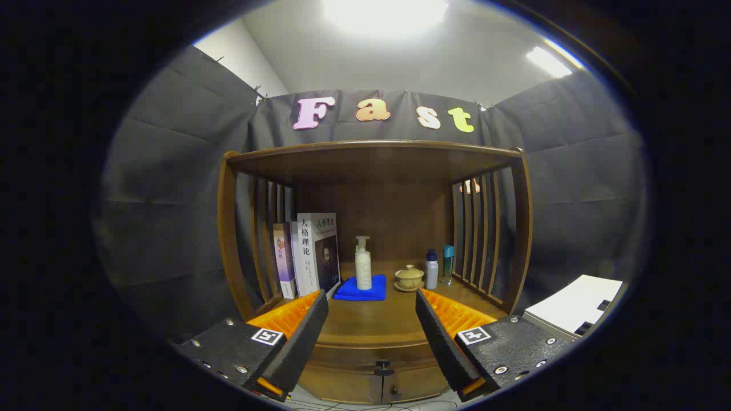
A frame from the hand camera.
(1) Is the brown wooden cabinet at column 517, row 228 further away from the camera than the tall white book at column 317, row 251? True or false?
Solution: False
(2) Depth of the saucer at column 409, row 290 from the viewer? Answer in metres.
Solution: 0.457 m
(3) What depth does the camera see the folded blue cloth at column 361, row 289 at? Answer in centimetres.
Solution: 46.3 cm
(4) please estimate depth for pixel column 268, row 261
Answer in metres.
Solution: 0.381 m
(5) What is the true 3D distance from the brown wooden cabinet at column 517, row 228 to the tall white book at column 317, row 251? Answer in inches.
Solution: 16.4 in
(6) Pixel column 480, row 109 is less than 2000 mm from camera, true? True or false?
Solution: True
